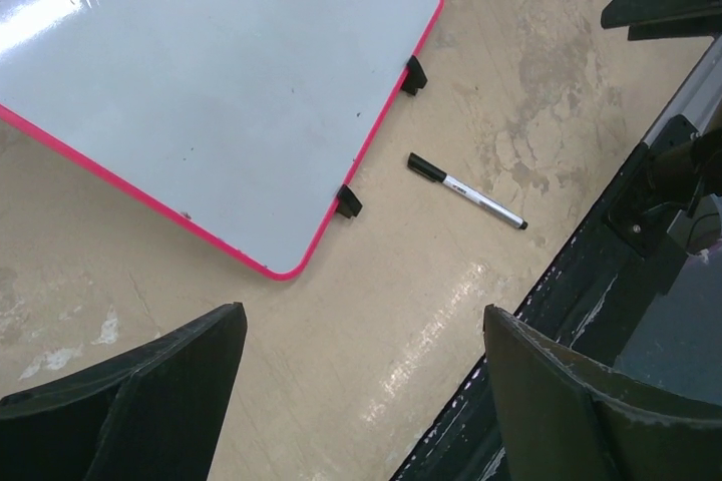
<question>Which side of the whiteboard at column 211, row 99 do I nudge, right or left, so it ends up farther from the middle of the image?
A. right B. left</question>
<answer>A</answer>
<question>If someone looks at a mirrored copy of this photo, which side, left or right, should they search for the whiteboard at column 211, row 99?
A. left B. right</question>
<answer>B</answer>
